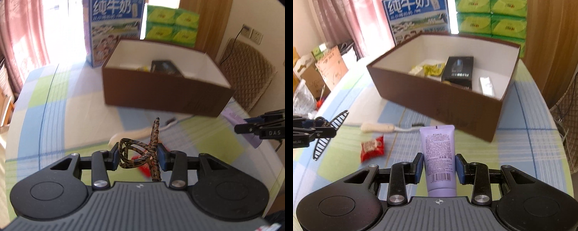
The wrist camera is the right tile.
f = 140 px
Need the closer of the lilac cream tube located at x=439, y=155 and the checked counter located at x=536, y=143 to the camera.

the lilac cream tube

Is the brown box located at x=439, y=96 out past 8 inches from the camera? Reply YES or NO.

YES

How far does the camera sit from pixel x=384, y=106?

around 15.8 inches

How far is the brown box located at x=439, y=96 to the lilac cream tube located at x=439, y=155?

around 5.7 inches

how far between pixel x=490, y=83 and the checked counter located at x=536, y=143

around 6.7 inches

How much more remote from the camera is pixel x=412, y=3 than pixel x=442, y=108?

around 4.2 inches

